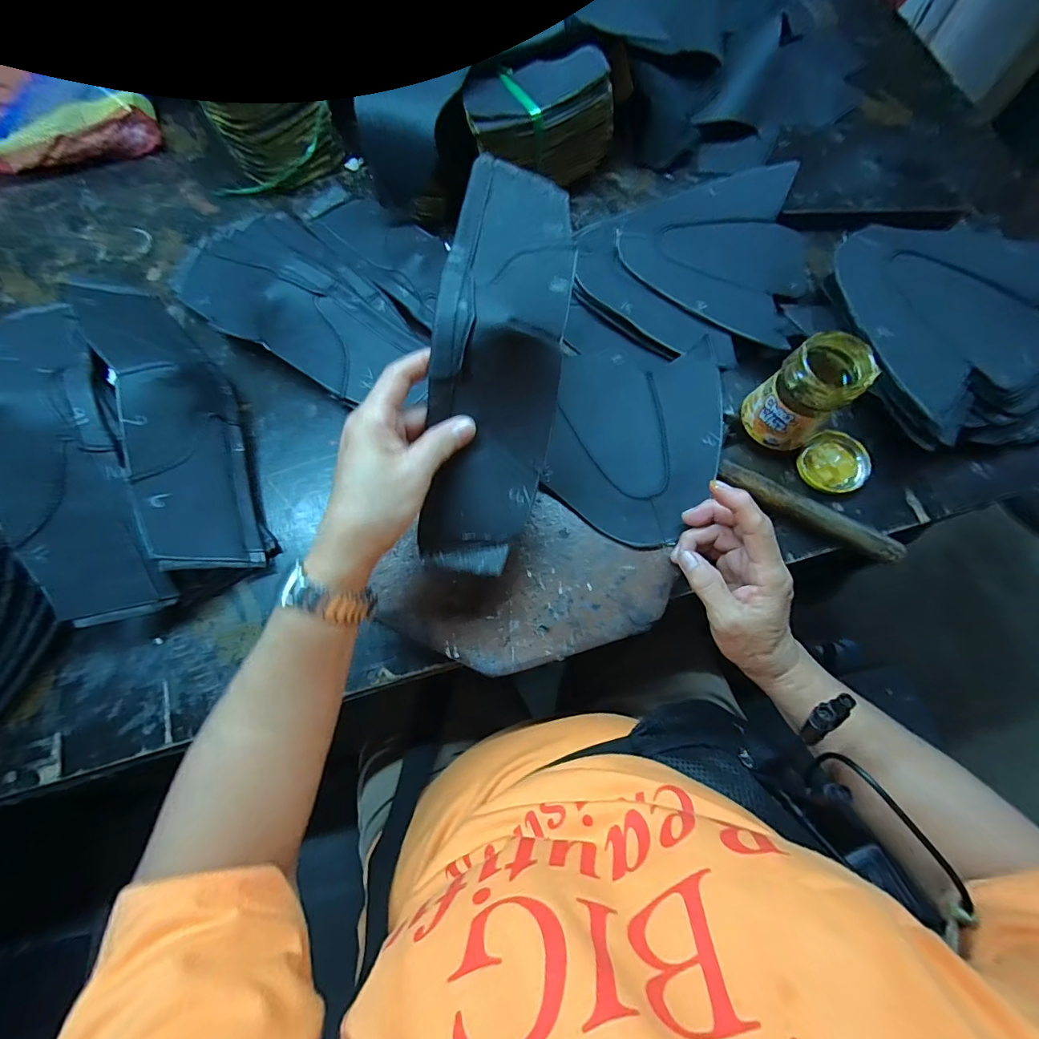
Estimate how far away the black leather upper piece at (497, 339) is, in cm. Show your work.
Edge pixels: (521, 168), (469, 567)
Actual span ≈ 28.2 cm
Span in pixels = √((521 - 469)² + (567 - 168)²) = 402 px
Focal length ≈ 450 px
Distance from the camera = focal length · actual span / span in pixels = 450 · 28.2 / 402 = 31.6 cm
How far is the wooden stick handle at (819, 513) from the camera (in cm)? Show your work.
Edge pixels: (719, 469), (902, 558)
Actual span ≈ 17.5 cm
Span in pixels = √((902 - 719)² + (558 - 469)²) = 203 px
Distance from the camera = focal length · actual span / span in pixels = 450 · 17.5 / 203 = 38.8 cm
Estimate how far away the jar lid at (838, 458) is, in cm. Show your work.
Edge pixels: (795, 463), (871, 463)
Actual span ≈ 7.0 cm
Span in pixels = 871 - 795 = 76 px
Distance from the camera = focal length · actual span / span in pixels = 450 · 7.0 / 76 = 41.4 cm
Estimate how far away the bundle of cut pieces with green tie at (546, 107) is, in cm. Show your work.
Edge pixels: (465, 116), (613, 116)
Actual span ≈ 15.2 cm
Span in pixels = 613 - 465 = 148 px
Distance from the camera = focal length · actual span / span in pixels = 450 · 15.2 / 148 = 46.2 cm
